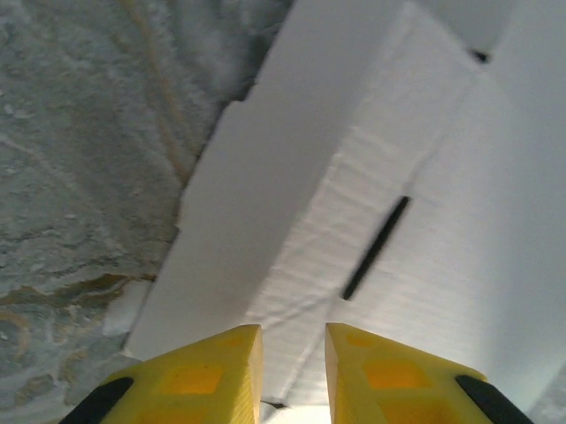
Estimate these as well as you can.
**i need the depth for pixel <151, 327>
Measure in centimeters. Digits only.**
10.7

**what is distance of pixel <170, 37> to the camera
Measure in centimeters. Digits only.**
8.7

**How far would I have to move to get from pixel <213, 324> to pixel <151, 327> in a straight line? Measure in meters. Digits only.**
0.019

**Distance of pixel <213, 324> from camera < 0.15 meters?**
Yes.

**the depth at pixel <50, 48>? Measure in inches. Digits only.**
3.0

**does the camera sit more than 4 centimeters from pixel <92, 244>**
Yes.

